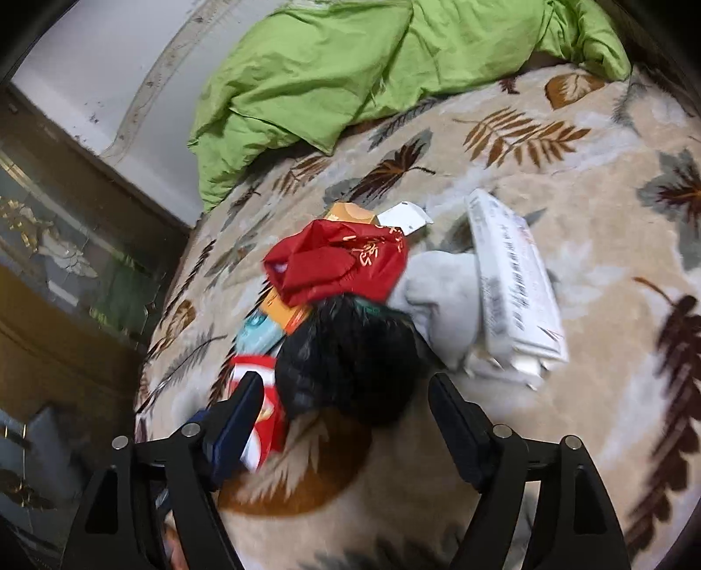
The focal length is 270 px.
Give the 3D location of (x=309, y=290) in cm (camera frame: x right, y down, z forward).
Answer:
(-2.0, -0.7, 14.5)

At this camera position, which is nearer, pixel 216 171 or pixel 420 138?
pixel 420 138

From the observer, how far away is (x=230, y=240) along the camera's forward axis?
1.525 ft

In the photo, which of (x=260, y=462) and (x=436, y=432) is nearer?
(x=436, y=432)

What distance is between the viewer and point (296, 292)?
14.3cm

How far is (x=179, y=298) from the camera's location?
1.671 ft

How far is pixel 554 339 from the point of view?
0.107 metres

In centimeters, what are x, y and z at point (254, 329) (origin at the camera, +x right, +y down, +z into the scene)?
(-8.7, 2.5, 24.4)

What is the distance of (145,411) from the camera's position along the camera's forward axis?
0.383 metres

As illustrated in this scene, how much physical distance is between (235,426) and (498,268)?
0.134 m

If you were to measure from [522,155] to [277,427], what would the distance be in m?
0.315

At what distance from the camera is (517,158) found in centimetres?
18.9

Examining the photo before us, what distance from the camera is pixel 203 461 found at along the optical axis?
6.4 centimetres

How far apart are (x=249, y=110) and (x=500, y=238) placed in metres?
0.487

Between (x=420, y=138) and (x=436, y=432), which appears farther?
(x=420, y=138)

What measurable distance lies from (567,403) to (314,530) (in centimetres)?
17.8

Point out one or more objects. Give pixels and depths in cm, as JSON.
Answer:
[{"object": "black bag", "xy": [350, 355], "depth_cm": 13.4}]

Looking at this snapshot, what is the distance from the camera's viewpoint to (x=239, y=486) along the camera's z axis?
0.612ft
